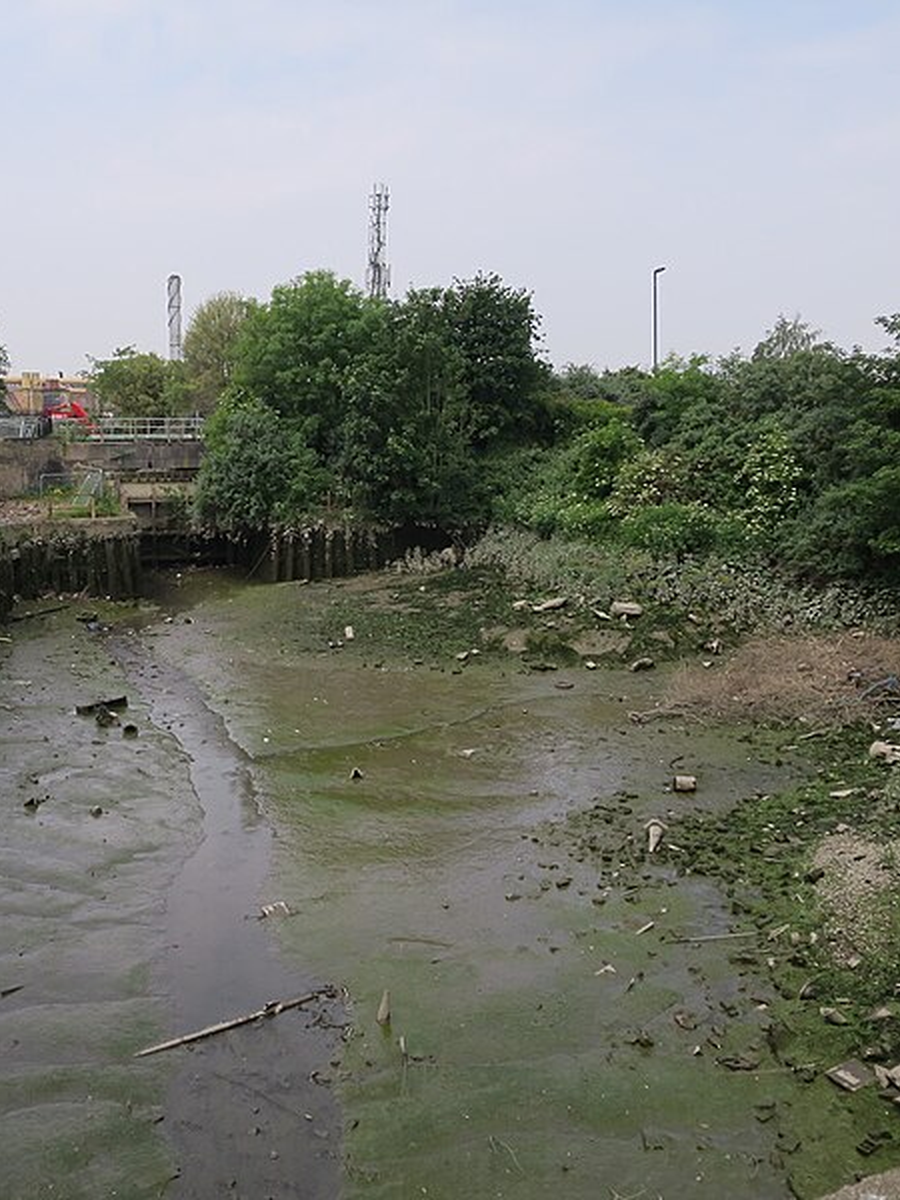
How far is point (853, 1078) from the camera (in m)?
8.023
